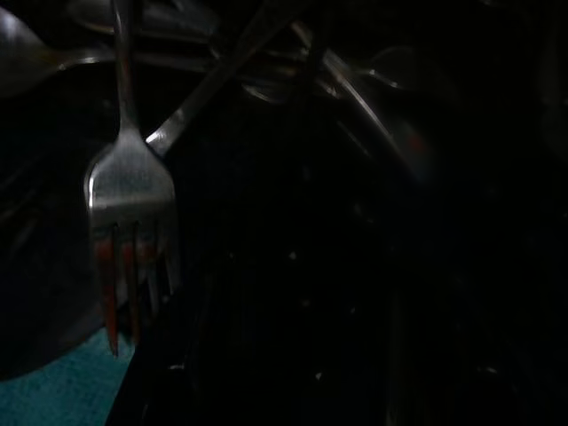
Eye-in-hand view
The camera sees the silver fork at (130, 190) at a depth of 10.5 centimetres.
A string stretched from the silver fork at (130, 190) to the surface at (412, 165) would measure 10.7 centimetres.
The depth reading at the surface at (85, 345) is 11.2 centimetres.
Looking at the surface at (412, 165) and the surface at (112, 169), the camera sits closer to the surface at (112, 169).
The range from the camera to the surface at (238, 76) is 13.5 centimetres.
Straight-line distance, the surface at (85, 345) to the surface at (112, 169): 5.6 centimetres.
